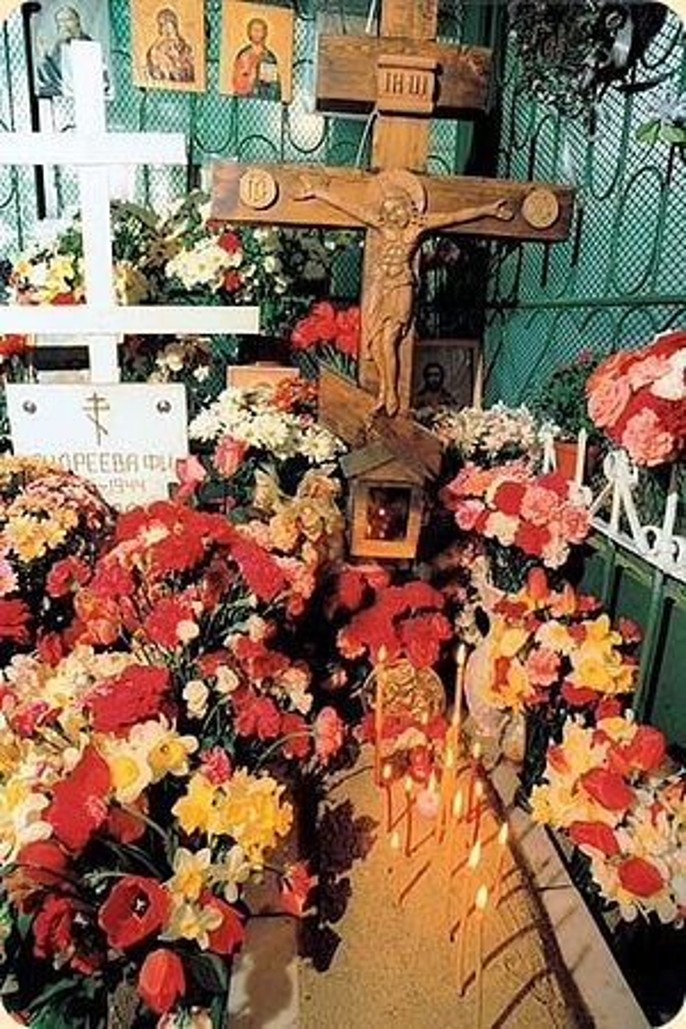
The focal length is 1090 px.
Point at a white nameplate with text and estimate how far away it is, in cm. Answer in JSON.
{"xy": [106, 433], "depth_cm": 207.0}
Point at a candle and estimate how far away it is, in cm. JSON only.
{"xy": [465, 911], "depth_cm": 147.1}
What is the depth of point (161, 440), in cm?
208.3
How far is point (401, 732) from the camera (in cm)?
188.9
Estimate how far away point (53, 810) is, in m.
1.217
